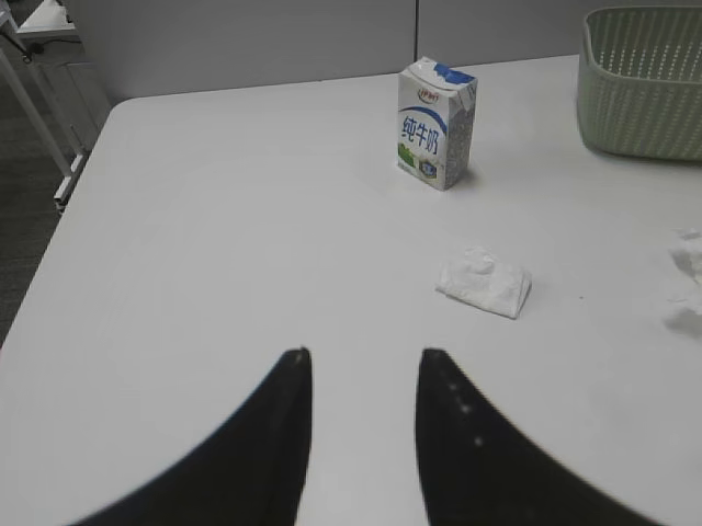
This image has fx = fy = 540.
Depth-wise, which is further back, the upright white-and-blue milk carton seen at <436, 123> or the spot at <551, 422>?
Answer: The upright white-and-blue milk carton seen at <436, 123>
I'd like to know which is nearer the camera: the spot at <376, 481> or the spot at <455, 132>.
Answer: The spot at <376, 481>
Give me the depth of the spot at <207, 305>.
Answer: Around 43.1 cm
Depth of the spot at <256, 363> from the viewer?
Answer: Around 39.1 cm
